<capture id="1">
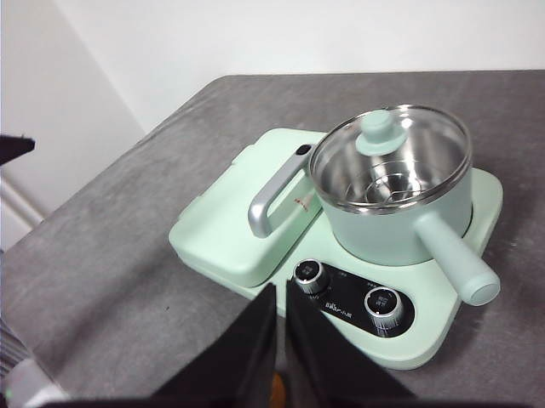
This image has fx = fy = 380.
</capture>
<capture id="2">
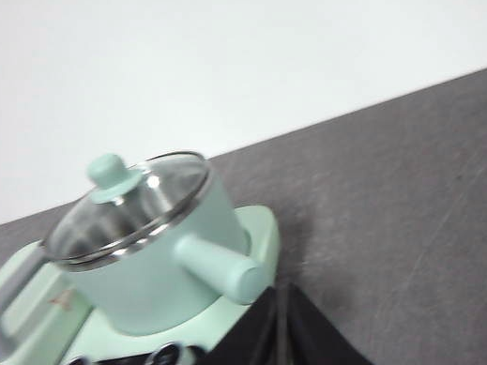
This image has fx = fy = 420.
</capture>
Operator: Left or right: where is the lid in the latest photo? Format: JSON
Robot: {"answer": "left"}
